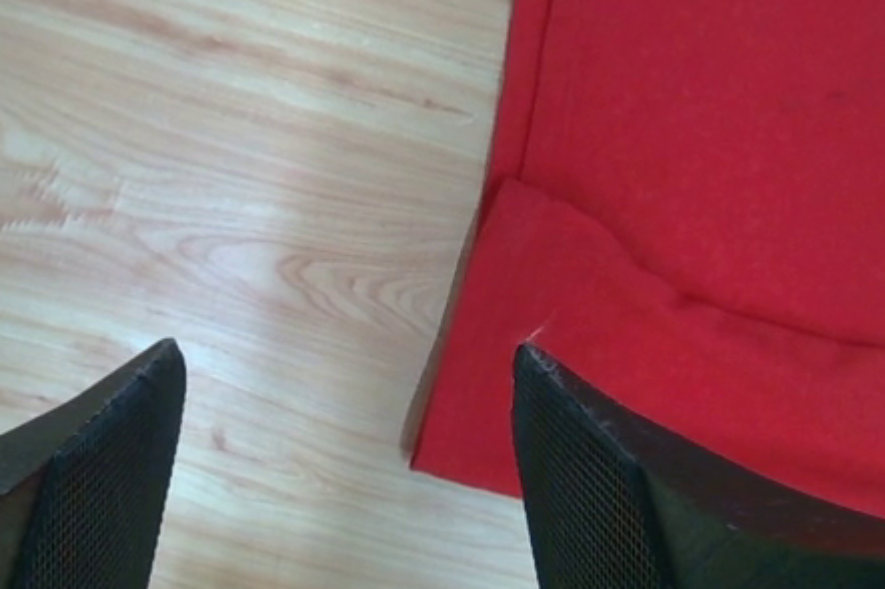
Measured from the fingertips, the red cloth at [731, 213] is 252 mm away.
